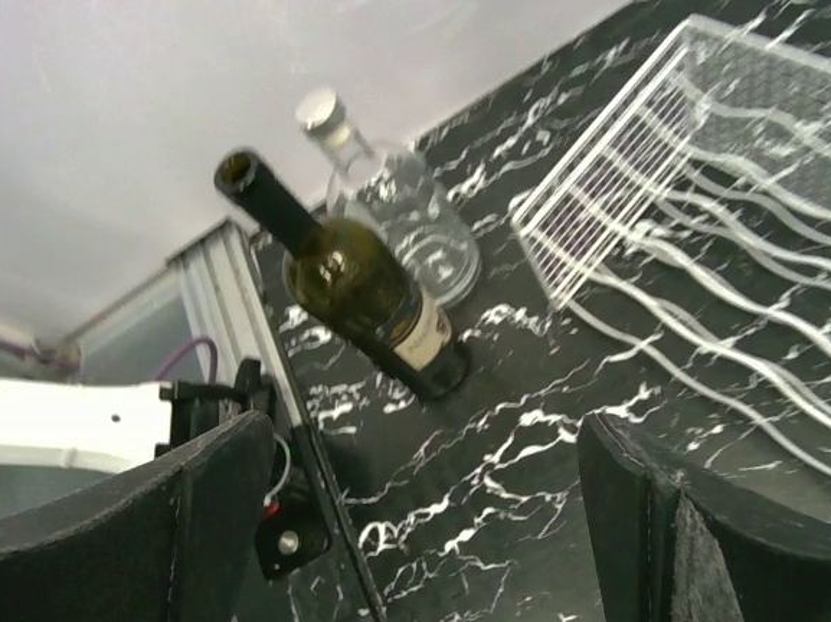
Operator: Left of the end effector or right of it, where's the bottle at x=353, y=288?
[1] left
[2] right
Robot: 1
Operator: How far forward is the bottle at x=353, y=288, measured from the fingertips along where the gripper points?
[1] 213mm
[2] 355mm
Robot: 1
